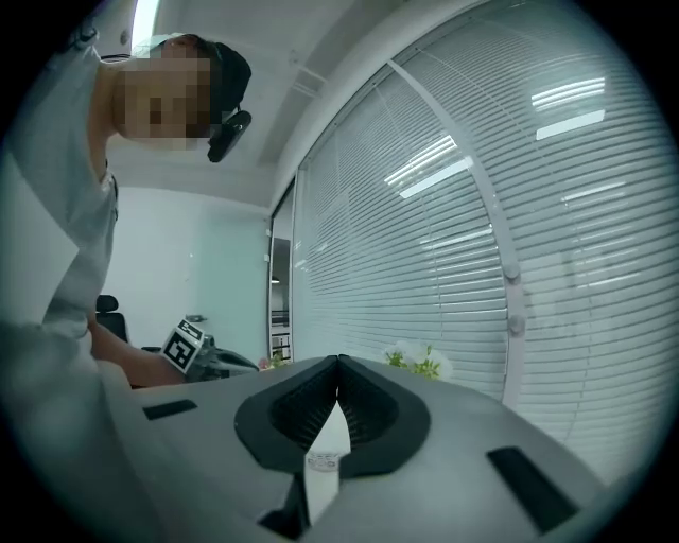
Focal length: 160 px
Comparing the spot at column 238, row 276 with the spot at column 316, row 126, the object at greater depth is the spot at column 238, row 276.
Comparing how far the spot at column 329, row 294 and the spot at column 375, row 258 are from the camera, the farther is the spot at column 329, row 294.
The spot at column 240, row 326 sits 1543 mm from the camera.
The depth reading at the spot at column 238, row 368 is 261 mm.
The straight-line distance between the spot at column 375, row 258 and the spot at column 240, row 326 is 1702 mm.
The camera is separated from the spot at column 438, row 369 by 188 mm.
